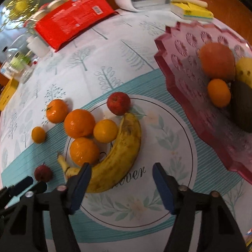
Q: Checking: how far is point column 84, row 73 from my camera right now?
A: 23.0 centimeters.
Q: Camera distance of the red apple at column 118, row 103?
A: 15.3 centimeters.
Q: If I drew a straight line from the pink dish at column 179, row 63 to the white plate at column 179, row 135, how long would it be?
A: 9.9 centimeters.
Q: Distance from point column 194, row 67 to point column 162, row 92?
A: 7.1 centimeters.
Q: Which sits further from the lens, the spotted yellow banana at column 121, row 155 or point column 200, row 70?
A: Point column 200, row 70.
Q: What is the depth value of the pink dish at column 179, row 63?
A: 13.5 centimeters.
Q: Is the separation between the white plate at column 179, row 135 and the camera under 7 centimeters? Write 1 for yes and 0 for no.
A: 0
